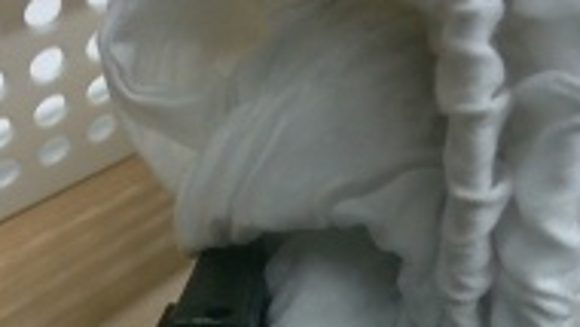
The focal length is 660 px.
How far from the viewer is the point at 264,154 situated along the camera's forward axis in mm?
86

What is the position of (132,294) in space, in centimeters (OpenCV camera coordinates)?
(-4.4, 3.7, 18.5)

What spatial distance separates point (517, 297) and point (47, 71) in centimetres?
13.0

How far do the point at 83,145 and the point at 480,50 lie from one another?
149 millimetres

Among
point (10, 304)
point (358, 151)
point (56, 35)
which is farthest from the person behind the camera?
point (10, 304)

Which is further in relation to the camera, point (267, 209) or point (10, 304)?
point (10, 304)

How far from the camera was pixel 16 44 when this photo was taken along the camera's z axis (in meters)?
0.149

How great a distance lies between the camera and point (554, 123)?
0.062 metres

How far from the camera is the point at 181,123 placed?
0.318ft

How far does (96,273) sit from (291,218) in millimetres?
118

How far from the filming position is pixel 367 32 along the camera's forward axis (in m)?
0.081

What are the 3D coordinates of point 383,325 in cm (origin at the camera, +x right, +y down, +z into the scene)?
(1.2, 2.1, 8.3)

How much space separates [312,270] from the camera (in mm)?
88

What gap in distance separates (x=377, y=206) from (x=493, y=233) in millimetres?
16

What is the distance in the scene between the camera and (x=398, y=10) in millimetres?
79

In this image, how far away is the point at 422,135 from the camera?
7.6cm

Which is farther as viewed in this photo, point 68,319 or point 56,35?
point 68,319

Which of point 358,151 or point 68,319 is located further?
point 68,319

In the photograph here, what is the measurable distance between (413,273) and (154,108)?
0.145 feet

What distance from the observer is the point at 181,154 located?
100 mm

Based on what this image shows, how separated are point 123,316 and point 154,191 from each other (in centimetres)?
4.5

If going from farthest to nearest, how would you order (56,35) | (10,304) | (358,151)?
(10,304) > (56,35) > (358,151)

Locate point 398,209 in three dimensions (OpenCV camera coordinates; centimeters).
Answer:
(1.3, 0.5, 7.8)
